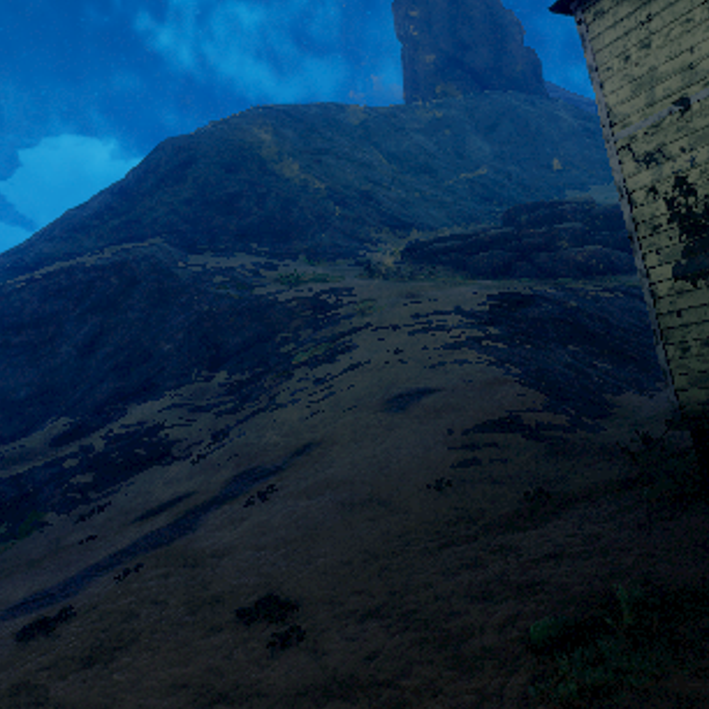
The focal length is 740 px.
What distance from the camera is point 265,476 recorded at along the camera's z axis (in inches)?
647

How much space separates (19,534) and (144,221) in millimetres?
28055

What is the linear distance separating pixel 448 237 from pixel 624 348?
16.4 m

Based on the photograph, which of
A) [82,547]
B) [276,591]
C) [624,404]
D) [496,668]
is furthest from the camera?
[624,404]

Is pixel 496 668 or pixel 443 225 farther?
pixel 443 225

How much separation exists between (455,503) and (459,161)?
56141 millimetres

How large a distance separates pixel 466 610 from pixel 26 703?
15.2 feet

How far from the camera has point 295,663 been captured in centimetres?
787

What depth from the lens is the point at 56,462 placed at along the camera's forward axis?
24.0 metres

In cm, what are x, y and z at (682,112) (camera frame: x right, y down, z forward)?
(414, -307, 854)

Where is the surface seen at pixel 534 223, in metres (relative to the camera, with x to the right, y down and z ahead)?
(10.51, -7.64, 41.39)

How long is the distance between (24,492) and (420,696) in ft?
63.8

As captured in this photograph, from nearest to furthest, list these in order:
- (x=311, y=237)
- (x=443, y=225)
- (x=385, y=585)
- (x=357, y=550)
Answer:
(x=385, y=585) → (x=357, y=550) → (x=311, y=237) → (x=443, y=225)

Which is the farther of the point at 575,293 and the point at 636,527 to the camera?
the point at 575,293

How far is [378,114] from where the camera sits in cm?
6712

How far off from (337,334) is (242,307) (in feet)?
22.8

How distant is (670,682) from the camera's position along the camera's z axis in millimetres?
5191

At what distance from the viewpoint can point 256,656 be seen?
8.38m

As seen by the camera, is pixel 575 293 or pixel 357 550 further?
pixel 575 293

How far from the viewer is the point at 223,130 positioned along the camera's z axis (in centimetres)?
5275

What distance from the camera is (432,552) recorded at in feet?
34.3

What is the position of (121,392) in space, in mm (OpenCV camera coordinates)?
(-7831, 1162, 28637)

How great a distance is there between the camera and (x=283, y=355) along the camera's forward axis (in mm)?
25696
